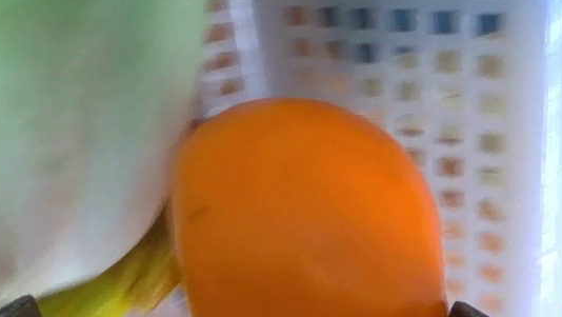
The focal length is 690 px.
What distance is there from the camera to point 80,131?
14.6 centimetres

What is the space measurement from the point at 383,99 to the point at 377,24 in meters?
0.02

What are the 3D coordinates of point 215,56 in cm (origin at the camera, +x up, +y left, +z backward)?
(3.4, 2.2, -23.4)

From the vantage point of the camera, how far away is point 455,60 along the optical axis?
18.8 cm

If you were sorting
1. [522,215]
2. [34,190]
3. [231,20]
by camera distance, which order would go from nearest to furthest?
1. [34,190]
2. [522,215]
3. [231,20]

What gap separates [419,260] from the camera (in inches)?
5.30

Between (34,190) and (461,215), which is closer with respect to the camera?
(34,190)

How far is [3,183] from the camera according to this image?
0.14 metres

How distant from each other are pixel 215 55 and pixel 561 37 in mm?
112

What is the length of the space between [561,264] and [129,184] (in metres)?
0.12

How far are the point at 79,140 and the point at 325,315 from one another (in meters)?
0.07

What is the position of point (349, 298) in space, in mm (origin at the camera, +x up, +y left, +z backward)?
(-27, -13, -129)

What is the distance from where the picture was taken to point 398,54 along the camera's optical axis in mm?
204

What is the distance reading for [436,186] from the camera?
0.21 metres

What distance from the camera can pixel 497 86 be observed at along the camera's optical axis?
0.18 m

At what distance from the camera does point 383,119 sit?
8.58 inches

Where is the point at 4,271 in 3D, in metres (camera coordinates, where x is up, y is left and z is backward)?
(-0.025, 0.062, -0.149)

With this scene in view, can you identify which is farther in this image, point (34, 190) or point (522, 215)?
point (522, 215)

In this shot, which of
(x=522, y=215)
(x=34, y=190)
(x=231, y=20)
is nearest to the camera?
(x=34, y=190)

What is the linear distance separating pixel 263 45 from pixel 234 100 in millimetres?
21

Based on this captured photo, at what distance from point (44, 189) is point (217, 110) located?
100 mm

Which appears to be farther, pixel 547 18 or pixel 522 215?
pixel 522 215

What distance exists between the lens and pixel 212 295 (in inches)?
5.21
